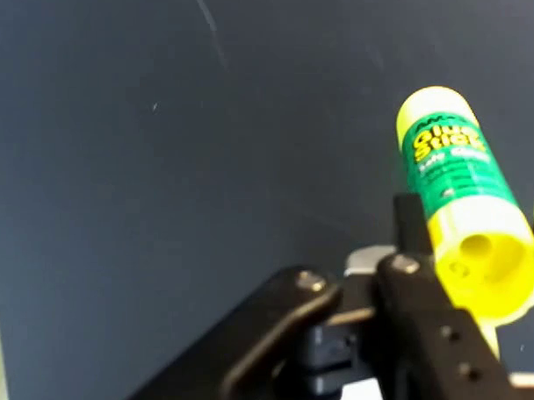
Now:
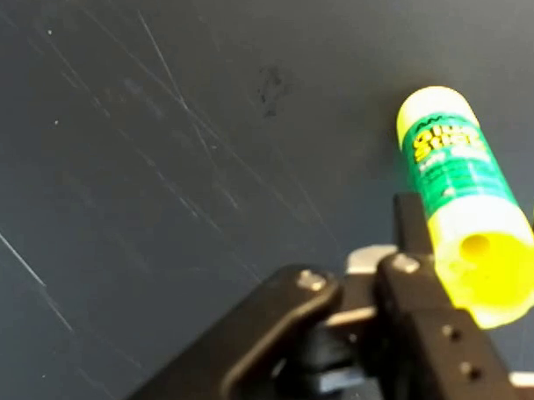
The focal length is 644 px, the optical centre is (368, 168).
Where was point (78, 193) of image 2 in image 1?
out of view
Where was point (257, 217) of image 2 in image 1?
[377, 2]
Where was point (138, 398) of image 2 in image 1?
on the gripper
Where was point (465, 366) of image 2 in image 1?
on the gripper
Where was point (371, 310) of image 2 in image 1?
on the gripper
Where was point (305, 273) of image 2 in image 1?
on the gripper
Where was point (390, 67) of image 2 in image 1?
out of view
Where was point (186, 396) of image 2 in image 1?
on the gripper
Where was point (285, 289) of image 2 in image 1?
on the gripper
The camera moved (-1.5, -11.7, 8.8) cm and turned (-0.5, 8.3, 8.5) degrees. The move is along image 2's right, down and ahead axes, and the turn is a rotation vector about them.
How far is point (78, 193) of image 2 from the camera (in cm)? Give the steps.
In image 1: out of view, so can't triangulate
Depth: about 27.6 cm
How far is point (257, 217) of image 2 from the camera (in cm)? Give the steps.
In image 1: (377, 2)
Lens distortion: small
Without the rotation = (377, 2) rotated by (0.5, -8.3, -8.5) degrees = (258, 2)
Disparity in y = 2 - 217 = -215 px
Pixels from centre = 2 - 168 = -166 px
Depth = (focal length * move down - pixels from centre * move ahead) / disparity = (644 * (-11.7) - (-166) * 8.8) / (-215) = (-7534.8 - (-1460.8)) / (-215) = -6074 / (-215) = 28.3 cm
